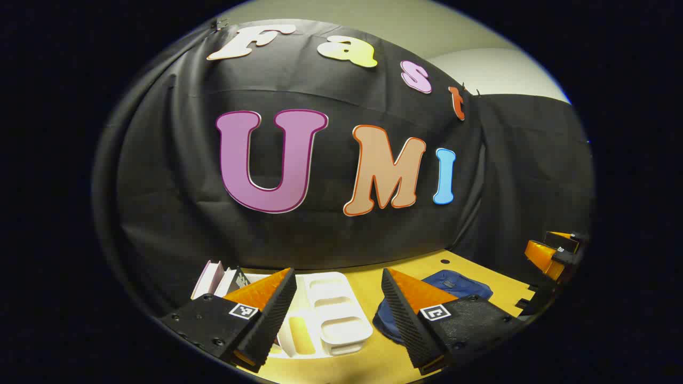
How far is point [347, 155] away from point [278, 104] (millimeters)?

Around 251 millimeters.

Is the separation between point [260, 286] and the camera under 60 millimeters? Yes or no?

No.

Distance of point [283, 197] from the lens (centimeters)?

Around 43.6 centimeters.

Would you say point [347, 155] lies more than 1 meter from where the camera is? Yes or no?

No.

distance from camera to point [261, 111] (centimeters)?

Around 36.3 centimeters.

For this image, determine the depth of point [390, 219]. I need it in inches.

Around 23.3 inches.

